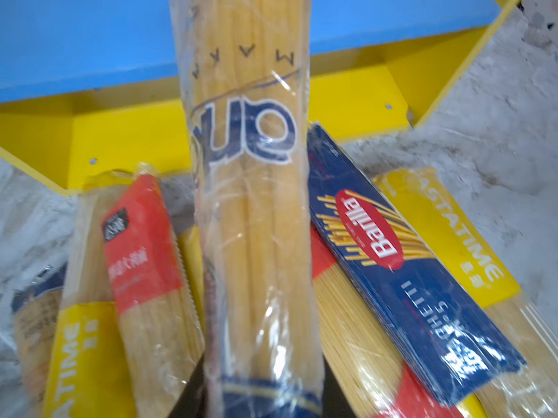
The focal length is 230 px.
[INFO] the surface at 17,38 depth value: 194 mm
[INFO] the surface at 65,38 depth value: 197 mm
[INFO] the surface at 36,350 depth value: 202 mm
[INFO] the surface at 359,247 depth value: 223 mm
